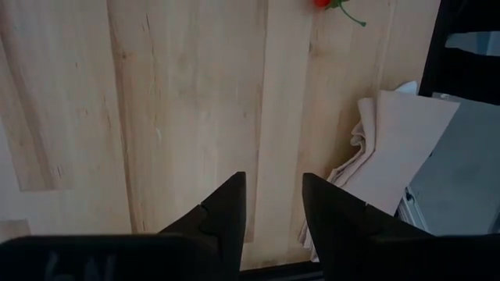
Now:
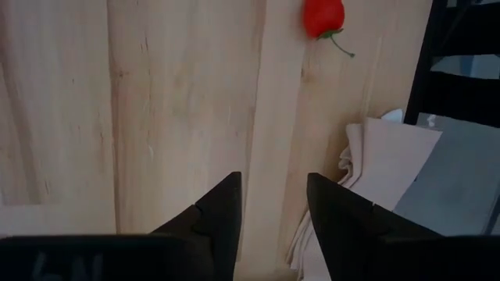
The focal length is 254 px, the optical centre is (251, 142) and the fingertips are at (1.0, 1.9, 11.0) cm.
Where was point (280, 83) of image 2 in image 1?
[288, 58]
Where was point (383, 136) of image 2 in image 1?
[397, 110]
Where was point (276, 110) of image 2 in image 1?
[284, 87]
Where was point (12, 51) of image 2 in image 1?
[14, 36]
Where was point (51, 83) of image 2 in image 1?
[54, 67]
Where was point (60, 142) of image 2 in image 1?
[68, 128]
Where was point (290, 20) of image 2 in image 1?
out of view
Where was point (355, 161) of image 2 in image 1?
[368, 136]
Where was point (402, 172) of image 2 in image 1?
[417, 147]
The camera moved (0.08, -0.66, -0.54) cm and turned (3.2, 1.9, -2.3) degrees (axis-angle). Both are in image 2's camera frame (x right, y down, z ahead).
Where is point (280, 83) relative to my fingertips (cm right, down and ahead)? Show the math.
Match in image 1: (288, 58)
Lens distortion: small
Corrected for the turn = (288, 58) rotated by (-3.2, -1.9, 2.3) degrees = (282, 75)
Disparity in y = 75 - 83 = -8 px, too small to triangulate
Estimated depth ~ 27.0 cm
Right of the camera = (x - centre x) * depth / focal length = (280 - 251) * 27.0 / 254 = 3.1 cm
Down from the camera = (y - centre y) * depth / focal length = (83 - 142) * 27.0 / 254 = -6.3 cm
Offset = (right, down, depth) - fingertips = (3.1, -6.3, 27.0) - (1.0, 1.9, 11.0) = (2.1, -8.2, 16.0) cm
Is that point where the fingertips would close? no
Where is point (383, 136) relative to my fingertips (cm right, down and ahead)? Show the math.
Match in image 1: (397, 110)
Lens distortion: small
Corrected for the turn = (397, 110) rotated by (-3.2, -1.9, 2.3) degrees = (386, 130)
Disparity in y = 130 - 136 = -6 px, too small to triangulate
Estimated depth ~ 27.7 cm
Right of the camera = (x - centre x) * depth / focal length = (383 - 251) * 27.7 / 254 = 14.4 cm
Down from the camera = (y - centre y) * depth / focal length = (136 - 142) * 27.7 / 254 = -0.7 cm
Offset = (right, down, depth) - fingertips = (14.4, -0.7, 27.7) - (1.0, 1.9, 11.0) = (13.4, -2.6, 16.7) cm
Is that point where the fingertips would close? no
